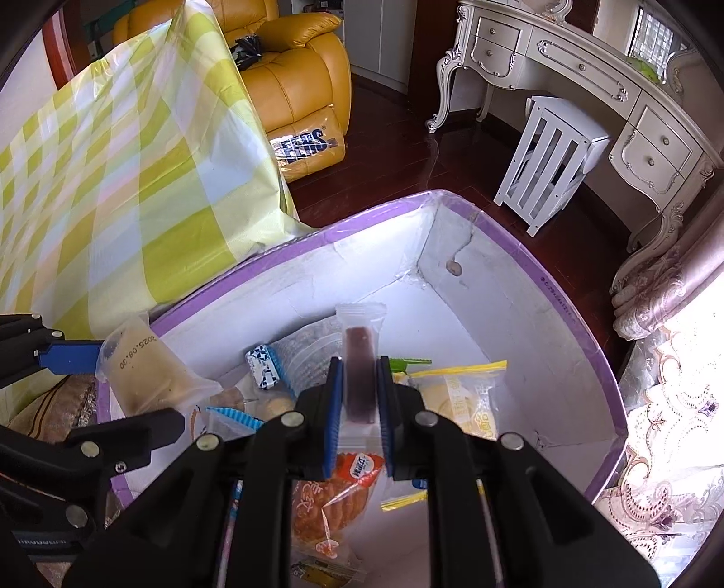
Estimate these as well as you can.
(1) Estimate, in the real 3D scene, the distance from the point at [416, 182] to the white slatted stool @ [552, 162].
Solution: 548 mm
(2) Which is nearer to us in this shot, the dark brown bar @ [359, 356] or the yellow armchair @ [295, 77]?
Solution: the dark brown bar
(3) I'd like to know the distance between the point at [471, 140] and the yellow armchair @ [295, 77].
Solution: 989 mm
